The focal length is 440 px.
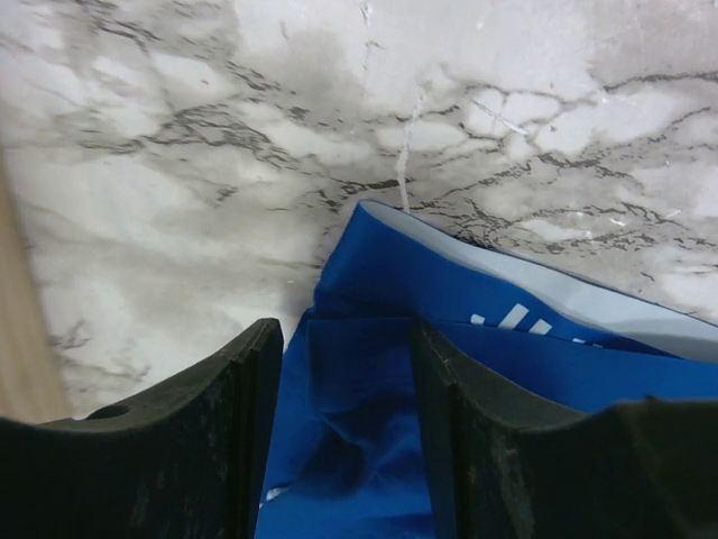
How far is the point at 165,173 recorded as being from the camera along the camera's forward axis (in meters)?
0.139

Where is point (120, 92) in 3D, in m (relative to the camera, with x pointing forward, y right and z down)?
(0.128, -0.071, -0.053)

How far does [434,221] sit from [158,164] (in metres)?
0.089

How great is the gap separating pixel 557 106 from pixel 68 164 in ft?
0.493

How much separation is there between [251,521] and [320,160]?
0.098 meters

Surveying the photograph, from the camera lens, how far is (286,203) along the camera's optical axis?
139mm

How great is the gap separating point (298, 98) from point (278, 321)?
71 mm

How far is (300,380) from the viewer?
16.9 cm

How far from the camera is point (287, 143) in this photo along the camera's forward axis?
0.129 metres

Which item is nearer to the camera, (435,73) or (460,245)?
(435,73)

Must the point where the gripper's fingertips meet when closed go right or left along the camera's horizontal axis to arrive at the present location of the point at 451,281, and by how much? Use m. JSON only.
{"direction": "right", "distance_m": 0.034}

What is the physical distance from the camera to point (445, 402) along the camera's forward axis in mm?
83

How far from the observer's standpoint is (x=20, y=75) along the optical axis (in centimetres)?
13.0

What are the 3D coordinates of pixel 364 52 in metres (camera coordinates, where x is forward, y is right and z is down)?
(0.114, 0.000, -0.057)

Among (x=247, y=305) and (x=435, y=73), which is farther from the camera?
(x=247, y=305)

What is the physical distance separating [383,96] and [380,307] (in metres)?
0.065

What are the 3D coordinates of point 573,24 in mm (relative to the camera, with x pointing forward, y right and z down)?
(104, 51, -60)

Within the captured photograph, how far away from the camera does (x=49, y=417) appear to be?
7.67 inches

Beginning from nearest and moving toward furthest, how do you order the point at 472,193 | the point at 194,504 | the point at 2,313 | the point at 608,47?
1. the point at 194,504
2. the point at 608,47
3. the point at 472,193
4. the point at 2,313

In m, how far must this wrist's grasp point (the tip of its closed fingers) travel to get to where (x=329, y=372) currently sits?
0.018

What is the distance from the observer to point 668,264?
0.131 meters

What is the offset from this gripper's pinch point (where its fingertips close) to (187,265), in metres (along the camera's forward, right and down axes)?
(0.007, -0.056, -0.022)

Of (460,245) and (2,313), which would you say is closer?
(460,245)

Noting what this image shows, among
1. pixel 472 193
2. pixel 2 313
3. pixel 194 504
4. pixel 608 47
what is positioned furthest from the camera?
pixel 2 313

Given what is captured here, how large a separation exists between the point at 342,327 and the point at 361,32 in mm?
88

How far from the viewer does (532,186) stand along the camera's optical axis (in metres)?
0.125

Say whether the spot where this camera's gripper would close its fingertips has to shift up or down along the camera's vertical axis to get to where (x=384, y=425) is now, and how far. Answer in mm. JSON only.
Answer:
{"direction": "down", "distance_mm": 37}
